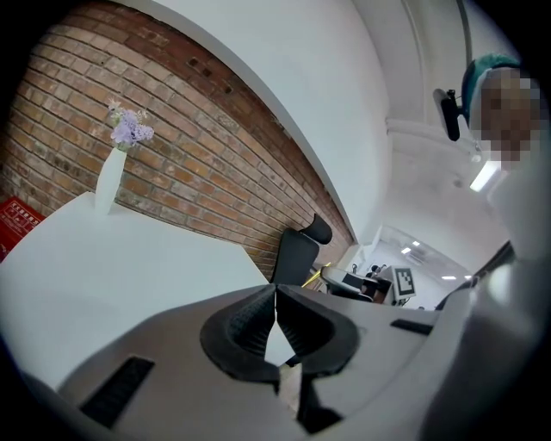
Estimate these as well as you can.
Question: i need the depth for point (365, 153)
Answer: Roughly 1061 millimeters.

Question: How far does point (224, 199) lie from the point of view of this shot?
Answer: Roughly 613 millimeters.

Question: For this photo, is point (221, 155) or point (228, 252) closer to the camera?
Answer: Point (221, 155).

Question: From this vantage point, how far off is point (230, 188)?
Answer: Roughly 610 millimeters.

